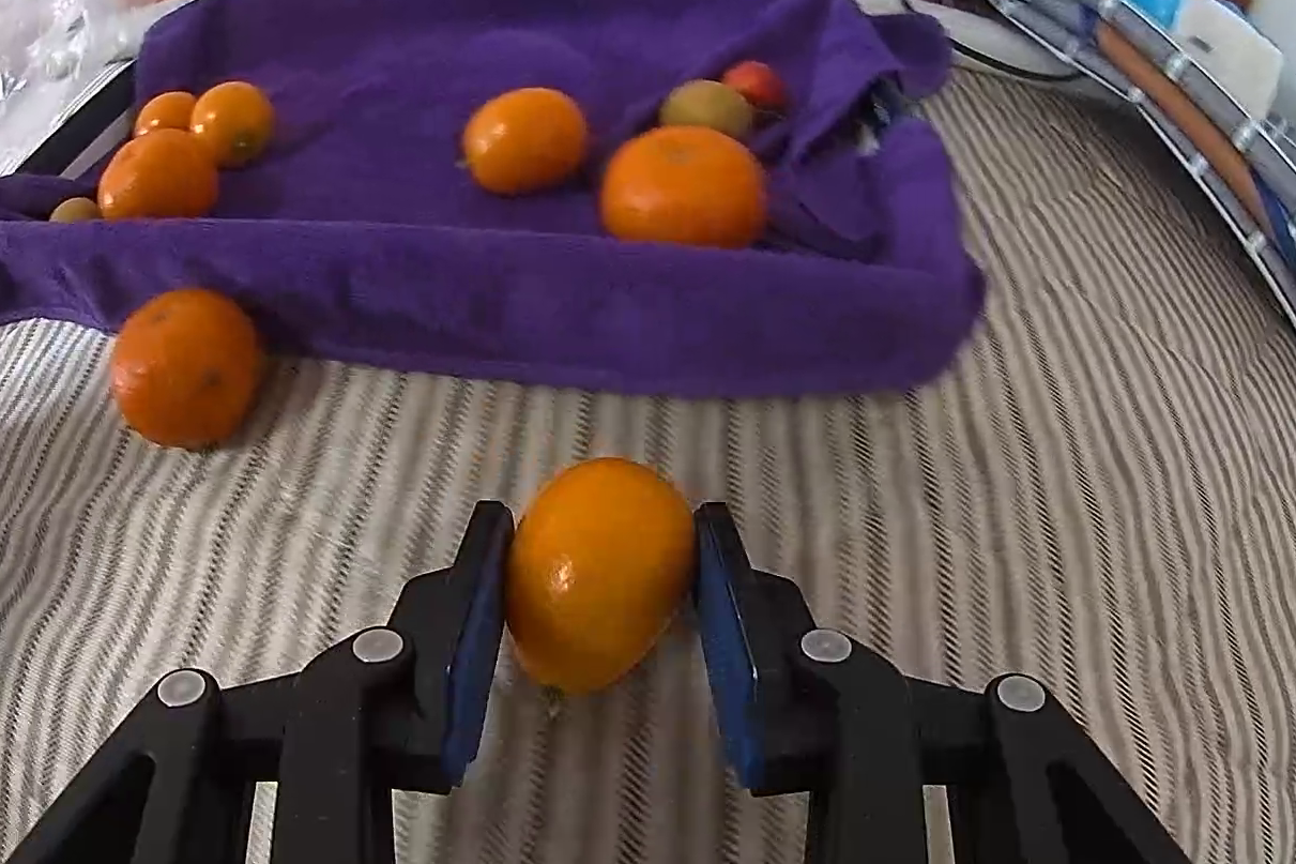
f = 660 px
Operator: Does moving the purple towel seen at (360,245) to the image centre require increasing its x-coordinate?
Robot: yes
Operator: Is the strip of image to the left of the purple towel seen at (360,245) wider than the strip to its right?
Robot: no
